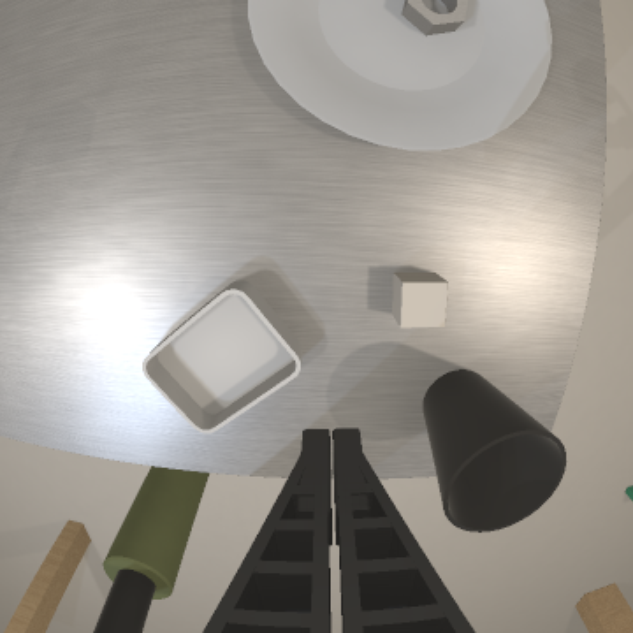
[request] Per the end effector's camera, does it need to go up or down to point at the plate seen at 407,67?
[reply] Up
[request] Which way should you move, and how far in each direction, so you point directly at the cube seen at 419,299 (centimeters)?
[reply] 5.7 centimetres to the right, then 0.9 centimetres up
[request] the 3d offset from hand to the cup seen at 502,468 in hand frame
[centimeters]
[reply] 12.6 centimetres to the right, then 10.9 centimetres down, then 9.9 centimetres forward
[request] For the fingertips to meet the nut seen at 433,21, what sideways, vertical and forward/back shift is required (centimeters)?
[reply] 6.6 centimetres to the right, then 19.1 centimetres up, then 14.1 centimetres forward
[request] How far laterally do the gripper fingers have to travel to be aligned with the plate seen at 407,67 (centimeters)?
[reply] 5.2 centimetres to the right
